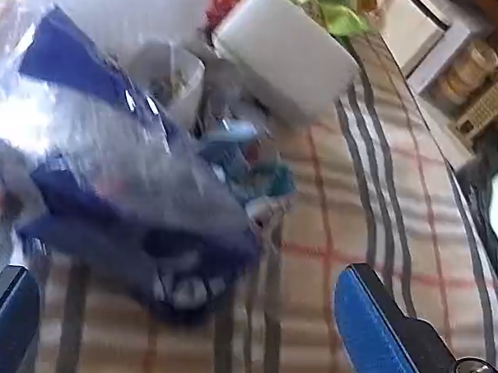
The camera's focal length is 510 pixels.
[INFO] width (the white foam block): 5 centimetres
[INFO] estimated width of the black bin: not in frame
